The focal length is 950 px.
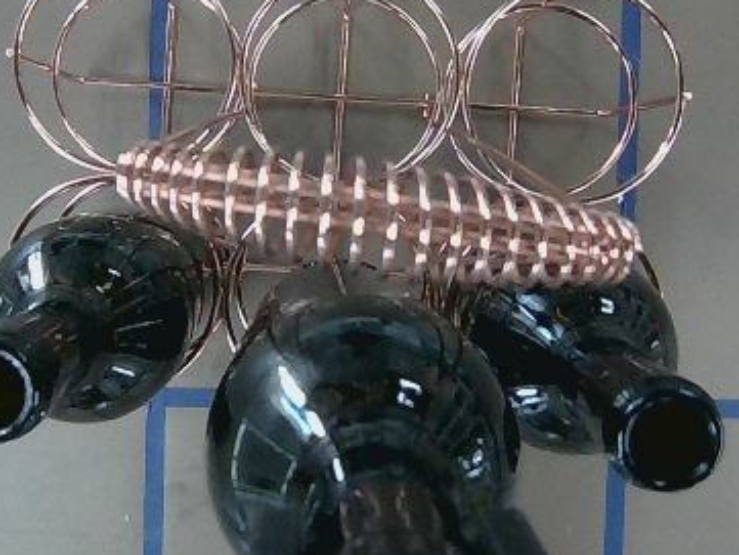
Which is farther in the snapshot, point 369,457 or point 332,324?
point 332,324

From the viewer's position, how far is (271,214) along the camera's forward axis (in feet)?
0.54

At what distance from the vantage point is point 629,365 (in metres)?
0.26

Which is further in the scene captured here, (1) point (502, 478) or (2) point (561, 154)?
(2) point (561, 154)

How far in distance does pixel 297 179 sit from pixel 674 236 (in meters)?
0.37

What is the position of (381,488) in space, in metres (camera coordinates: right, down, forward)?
(0.002, 0.035, 0.160)

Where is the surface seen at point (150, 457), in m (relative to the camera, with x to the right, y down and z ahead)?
(-0.113, 0.093, 0.491)

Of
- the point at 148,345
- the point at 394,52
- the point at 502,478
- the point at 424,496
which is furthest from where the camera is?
the point at 394,52

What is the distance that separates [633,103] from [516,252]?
1.088ft

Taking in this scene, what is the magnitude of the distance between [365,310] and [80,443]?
0.32 m

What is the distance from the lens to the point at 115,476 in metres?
0.49

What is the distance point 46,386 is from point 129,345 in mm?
70

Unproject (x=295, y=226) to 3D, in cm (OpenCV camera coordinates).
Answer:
(-1.3, -0.9, 16.3)

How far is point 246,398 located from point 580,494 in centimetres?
33.1

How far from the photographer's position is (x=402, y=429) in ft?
0.62

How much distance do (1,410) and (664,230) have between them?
1.169 feet

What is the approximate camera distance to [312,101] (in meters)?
0.47

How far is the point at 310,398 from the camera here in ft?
0.66

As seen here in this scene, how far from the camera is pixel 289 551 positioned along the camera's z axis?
5.66 inches

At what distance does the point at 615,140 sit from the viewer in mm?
482

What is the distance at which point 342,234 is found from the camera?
0.542 ft

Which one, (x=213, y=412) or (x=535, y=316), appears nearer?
(x=213, y=412)

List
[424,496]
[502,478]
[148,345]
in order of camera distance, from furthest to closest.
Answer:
[148,345], [502,478], [424,496]
